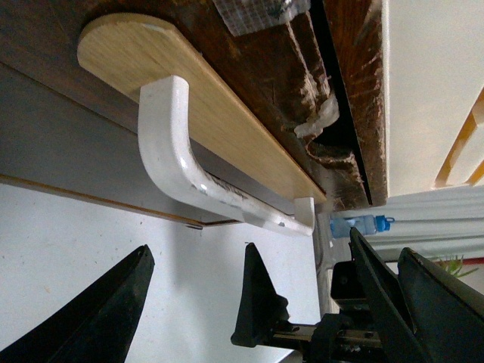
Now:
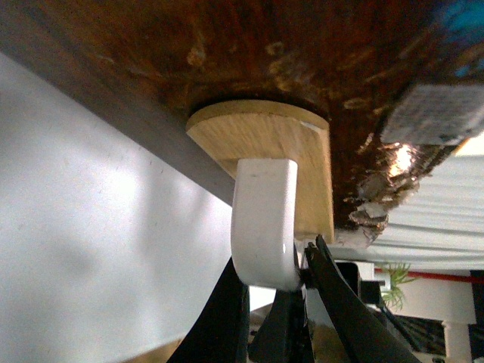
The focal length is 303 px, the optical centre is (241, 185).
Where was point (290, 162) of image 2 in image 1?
moved
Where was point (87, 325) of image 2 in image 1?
out of view
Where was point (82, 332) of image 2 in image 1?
out of view
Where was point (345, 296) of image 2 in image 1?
on the gripper
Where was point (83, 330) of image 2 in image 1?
out of view
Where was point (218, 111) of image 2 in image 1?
moved
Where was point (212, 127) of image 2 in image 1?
moved
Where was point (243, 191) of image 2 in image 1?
moved
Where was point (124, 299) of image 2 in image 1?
out of view
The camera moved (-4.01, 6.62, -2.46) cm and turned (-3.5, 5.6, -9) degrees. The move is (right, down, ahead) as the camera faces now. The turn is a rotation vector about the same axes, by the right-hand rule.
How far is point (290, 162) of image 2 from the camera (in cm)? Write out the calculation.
Same point in image 1: it moved, so can't triangulate
Estimated depth ≈ 7.1 cm
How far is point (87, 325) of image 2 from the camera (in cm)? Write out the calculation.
Same point in image 1: out of view, so can't triangulate
Estimated depth ≈ 17.8 cm
